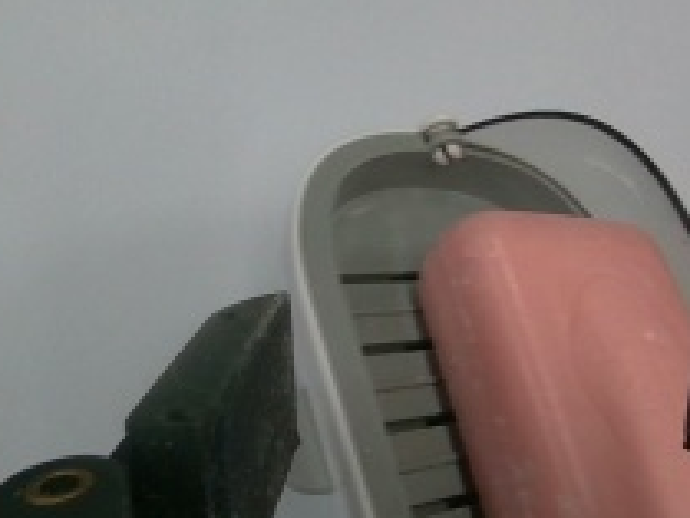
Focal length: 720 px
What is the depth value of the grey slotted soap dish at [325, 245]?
Approximately 14.1 cm.
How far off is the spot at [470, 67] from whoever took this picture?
23.7 cm.
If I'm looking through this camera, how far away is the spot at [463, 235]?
About 13.6 cm from the camera.
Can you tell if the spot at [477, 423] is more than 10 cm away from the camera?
Yes.
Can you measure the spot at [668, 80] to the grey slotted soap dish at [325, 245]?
Straight line: 15.4 cm.
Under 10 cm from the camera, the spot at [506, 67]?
No.
